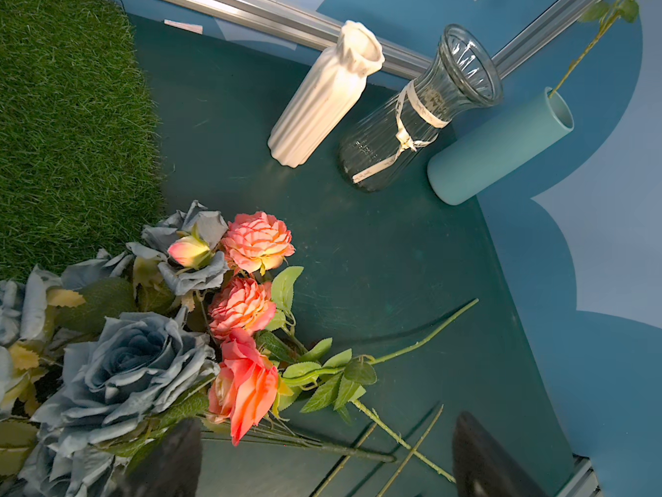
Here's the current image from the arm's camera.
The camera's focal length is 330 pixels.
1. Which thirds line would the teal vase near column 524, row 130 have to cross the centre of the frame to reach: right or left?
left
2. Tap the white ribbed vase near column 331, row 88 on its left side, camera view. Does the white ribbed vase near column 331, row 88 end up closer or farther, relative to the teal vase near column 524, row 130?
closer
